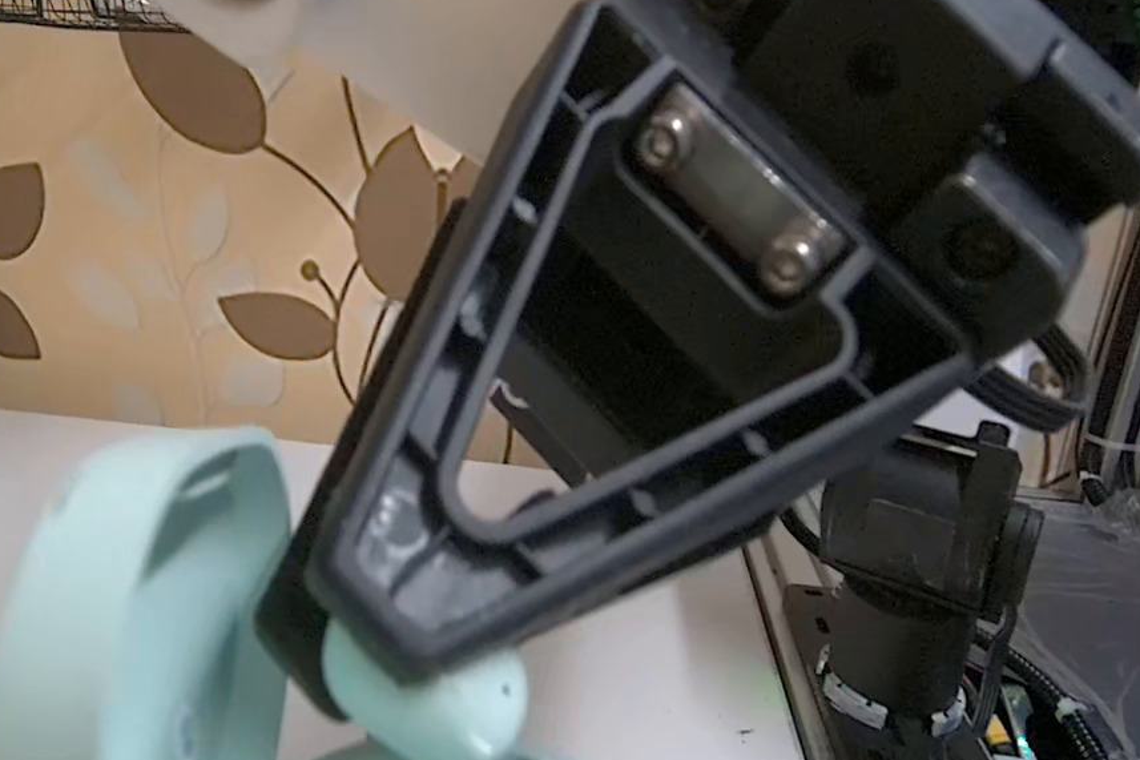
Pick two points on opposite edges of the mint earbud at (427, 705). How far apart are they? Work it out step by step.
Physical span ≈ 2.0 cm
Edges: (327, 689), (524, 721)
Apparent span = √((524 - 327)² + (721 - 689)²) = 200 px
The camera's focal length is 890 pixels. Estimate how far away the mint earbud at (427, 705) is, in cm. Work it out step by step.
Depth = focal length · physical span / apparent span = 890 · 2.0 / 200 = 8.9 cm
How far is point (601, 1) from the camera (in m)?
0.113
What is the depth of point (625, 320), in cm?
13.3
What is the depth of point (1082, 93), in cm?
10.4
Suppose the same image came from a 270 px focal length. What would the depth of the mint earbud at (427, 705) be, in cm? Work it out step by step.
Depth = focal length · physical span / apparent span = 270 · 2.0 / 200 = 2.7 cm
